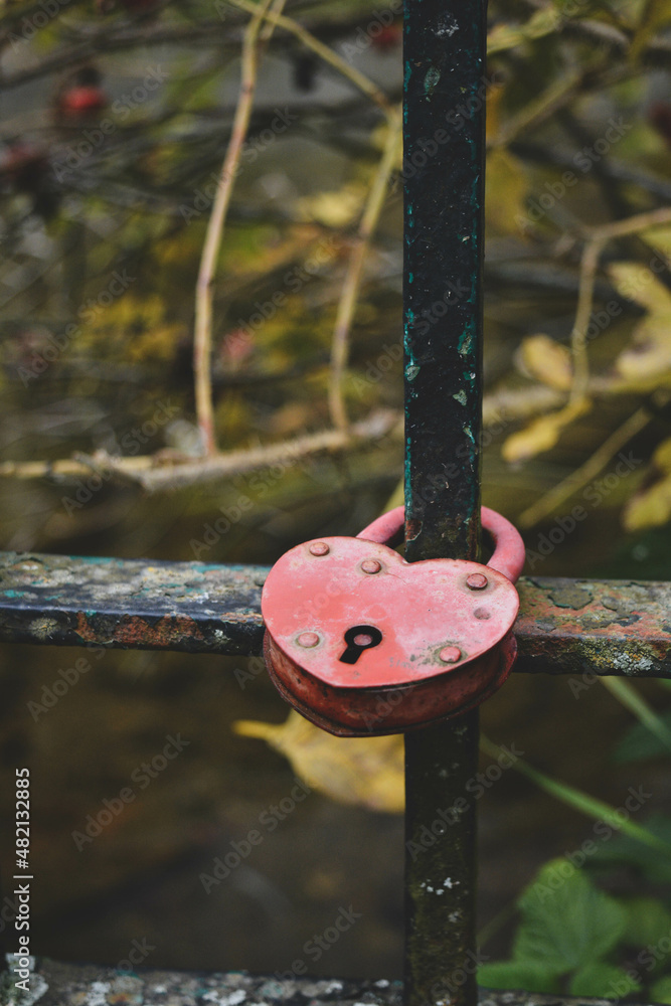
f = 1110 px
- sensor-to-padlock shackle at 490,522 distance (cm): 28
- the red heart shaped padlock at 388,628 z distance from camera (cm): 25
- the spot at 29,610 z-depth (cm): 28
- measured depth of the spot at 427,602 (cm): 25
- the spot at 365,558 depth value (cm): 26
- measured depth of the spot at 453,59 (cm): 25
